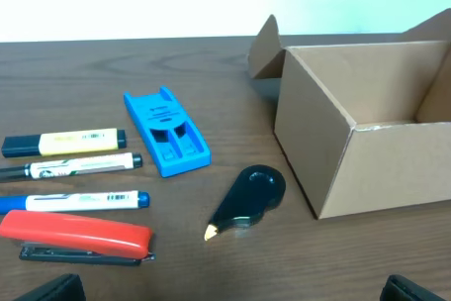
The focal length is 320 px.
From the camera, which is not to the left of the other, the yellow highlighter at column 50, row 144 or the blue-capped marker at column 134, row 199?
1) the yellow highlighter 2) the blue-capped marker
2
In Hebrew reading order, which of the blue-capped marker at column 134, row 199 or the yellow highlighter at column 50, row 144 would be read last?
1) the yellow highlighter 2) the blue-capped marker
1
